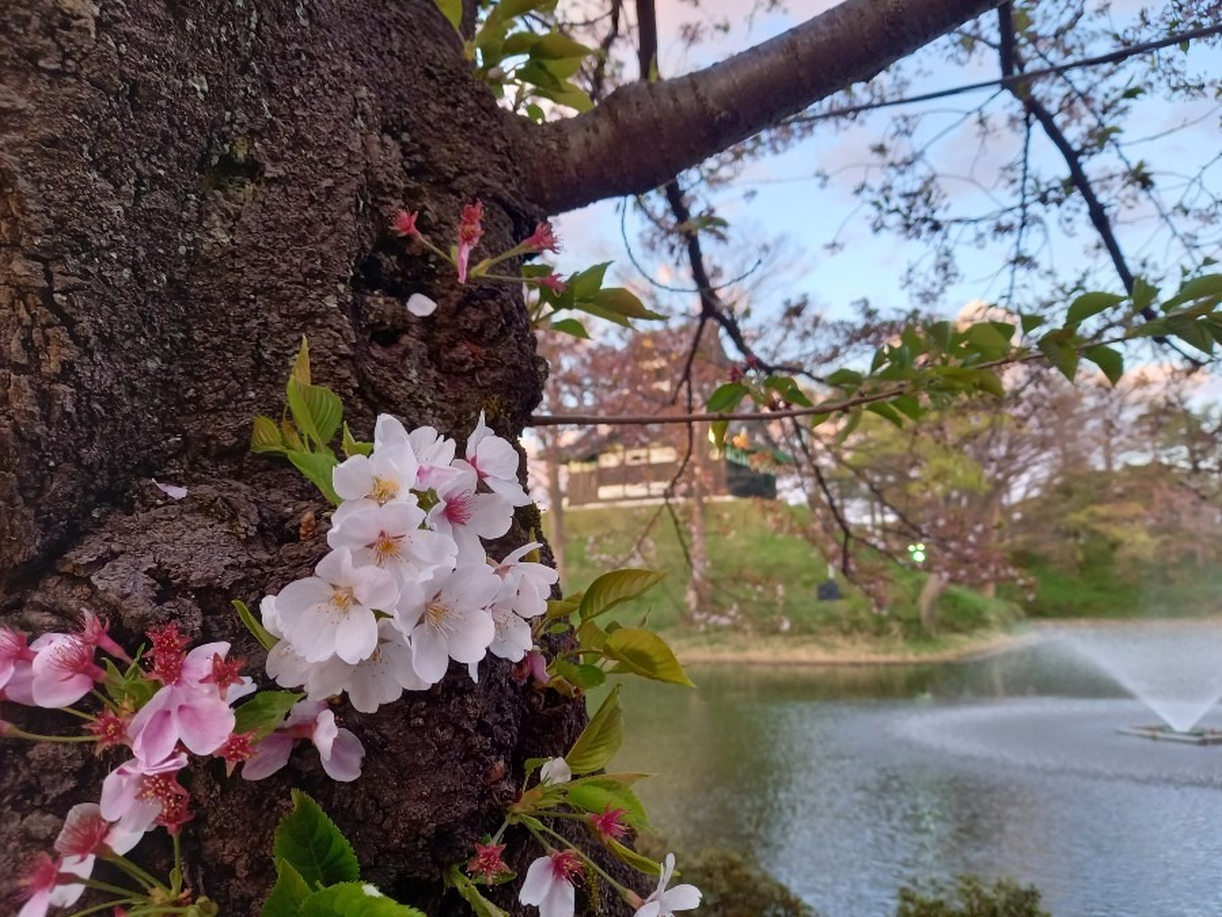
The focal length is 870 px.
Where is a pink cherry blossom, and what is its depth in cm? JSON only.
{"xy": [186, 709], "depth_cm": 23.5}
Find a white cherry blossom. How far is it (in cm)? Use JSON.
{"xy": [394, 541], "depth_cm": 23.3}
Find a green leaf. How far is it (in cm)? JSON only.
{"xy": [314, 845], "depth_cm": 23.1}
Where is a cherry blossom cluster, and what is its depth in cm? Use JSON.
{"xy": [409, 572], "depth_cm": 23.1}
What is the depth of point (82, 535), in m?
0.304
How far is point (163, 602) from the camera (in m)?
0.286
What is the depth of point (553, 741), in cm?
35.0
